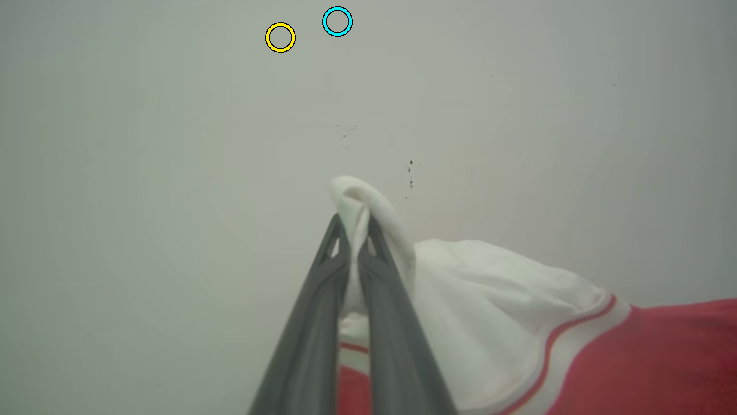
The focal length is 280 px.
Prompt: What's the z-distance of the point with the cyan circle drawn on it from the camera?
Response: 36.0 cm

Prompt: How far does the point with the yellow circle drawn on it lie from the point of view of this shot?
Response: 36.9 cm

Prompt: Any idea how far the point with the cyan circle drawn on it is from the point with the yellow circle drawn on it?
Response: 7.8 cm

